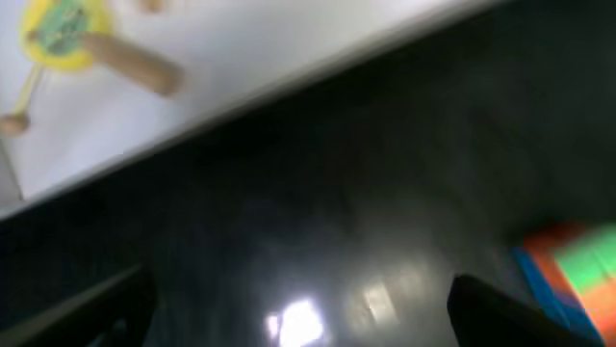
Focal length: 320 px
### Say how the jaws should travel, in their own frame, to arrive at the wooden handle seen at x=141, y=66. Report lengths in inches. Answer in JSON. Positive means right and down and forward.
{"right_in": -3.8, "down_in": -1.7, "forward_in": 4.4}

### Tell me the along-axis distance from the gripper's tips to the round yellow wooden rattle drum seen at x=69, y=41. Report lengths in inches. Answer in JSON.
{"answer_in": 5.1}

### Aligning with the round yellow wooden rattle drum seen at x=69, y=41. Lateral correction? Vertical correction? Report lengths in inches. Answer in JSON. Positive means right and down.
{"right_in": -5.7, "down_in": -2.2}

